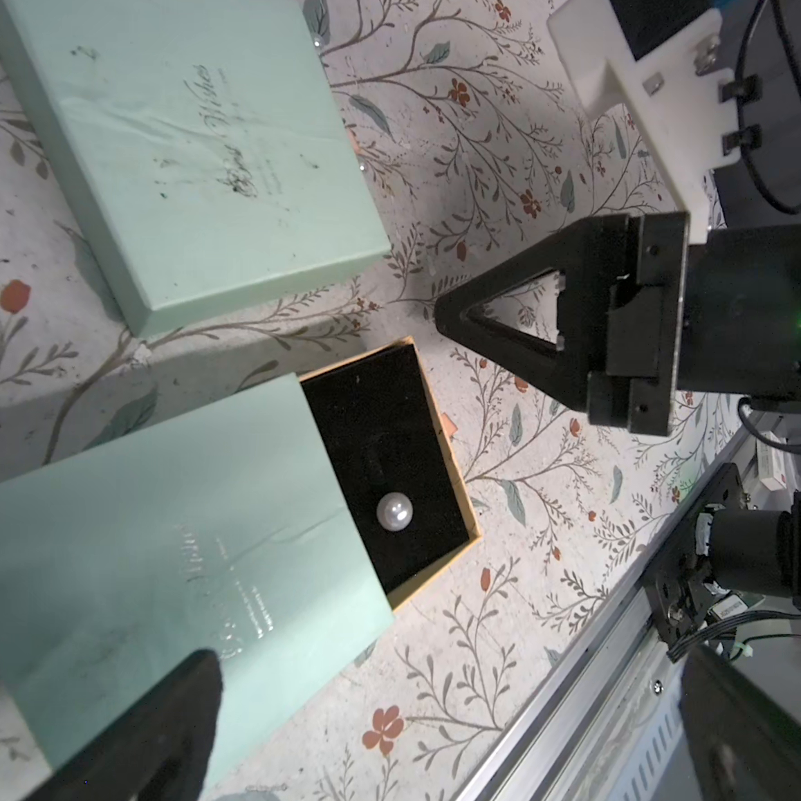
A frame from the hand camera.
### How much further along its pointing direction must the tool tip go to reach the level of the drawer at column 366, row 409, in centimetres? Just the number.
9.5

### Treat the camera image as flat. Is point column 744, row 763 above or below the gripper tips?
Below.

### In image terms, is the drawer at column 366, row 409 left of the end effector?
Yes.

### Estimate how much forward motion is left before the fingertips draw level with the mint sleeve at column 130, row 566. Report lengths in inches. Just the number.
1.1

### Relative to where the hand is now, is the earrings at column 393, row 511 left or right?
left

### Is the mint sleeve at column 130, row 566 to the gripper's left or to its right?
left

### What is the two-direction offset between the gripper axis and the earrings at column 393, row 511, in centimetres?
left: 2.0 and down: 2.3

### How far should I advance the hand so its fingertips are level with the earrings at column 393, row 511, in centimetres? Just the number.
7.7

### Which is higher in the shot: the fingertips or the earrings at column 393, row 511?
The earrings at column 393, row 511.

